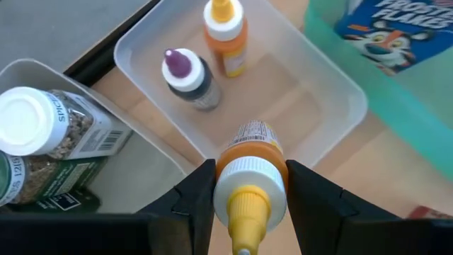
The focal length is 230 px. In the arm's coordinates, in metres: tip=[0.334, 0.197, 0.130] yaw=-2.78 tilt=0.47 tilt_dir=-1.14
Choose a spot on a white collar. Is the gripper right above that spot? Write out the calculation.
White collar: pixel (226, 183)
Going straight down, the gripper lands at: (249, 169)
Gap right in the image ~ -0.010 m
Gap up in the image ~ -0.003 m
Image right, in the arm's axes = (cos(yaw), sin(yaw)) = (cos(-2.78), sin(-2.78)) = (-0.935, -0.354)
Image up, in the arm's axes = (-sin(yaw), cos(yaw)) = (0.354, -0.935)
Move = gap right * image right + gap up * image up = -0.010 * (-0.935, -0.354) + (-0.003) * (0.354, -0.935) = (0.008, 0.006) m
Target = tip + move = (0.334, 0.197) + (0.008, 0.006) = (0.342, 0.203) m
Distance to move = sqrt(0.008**2 + 0.006**2) = 0.010 m
Lined up (within 0.02 m)? 0.010 < 0.02, so yes
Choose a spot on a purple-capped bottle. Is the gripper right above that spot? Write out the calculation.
Purple-capped bottle: pixel (187, 78)
Going straight down, the gripper lands at: (249, 169)
Gap right in the image ~ -0.038 m
Gap up in the image ~ 0.058 m
Image right, in the arm's axes = (cos(yaw), sin(yaw)) = (cos(-2.78), sin(-2.78)) = (-0.935, -0.354)
Image up, in the arm's axes = (-sin(yaw), cos(yaw)) = (0.354, -0.935)
Move = gap right * image right + gap up * image up = -0.038 * (-0.935, -0.354) + 0.058 * (0.354, -0.935) = (0.056, -0.041) m
Target = tip + move = (0.334, 0.197) + (0.056, -0.041) = (0.390, 0.156) m
Distance to move = sqrt(0.056**2 + (-0.041)**2) = 0.069 m
Lined up (within 0.02 m)? 0.069 >= 0.02, so no
